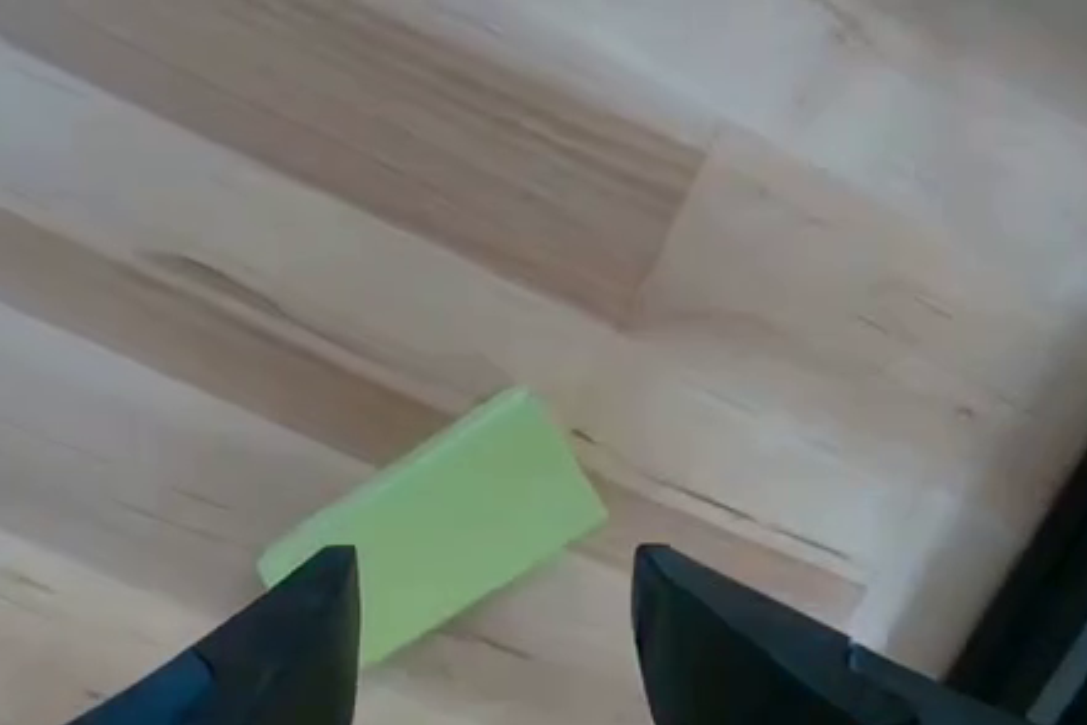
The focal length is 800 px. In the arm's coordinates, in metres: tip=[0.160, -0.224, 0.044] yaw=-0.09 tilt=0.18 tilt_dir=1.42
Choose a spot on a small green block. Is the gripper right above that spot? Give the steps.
Small green block: pixel (439, 528)
Spot straight below the gripper: (483, 502)
Error right in the image ≈ -0.009 m
Error up in the image ≈ -0.005 m
Image right, in the arm's axes = (cos(yaw), sin(yaw)) = (cos(-0.09), sin(-0.09)) = (0.996, -0.090)
Image up, in the arm's axes = (-sin(yaw), cos(yaw)) = (0.090, 0.996)
Move = error right × image right + error up × image up = -0.009 × (0.996, -0.090) + (-0.005) × (0.090, 0.996) = (-0.009, -0.004) m
Goal = tip + move = (0.160, -0.224) + (-0.009, -0.004) = (0.151, -0.228) m
Distance to move = √((-0.009)² + (-0.004)²) = 0.010 m
Lined up (within 0.02 m)? 0.010 < 0.02, so yes
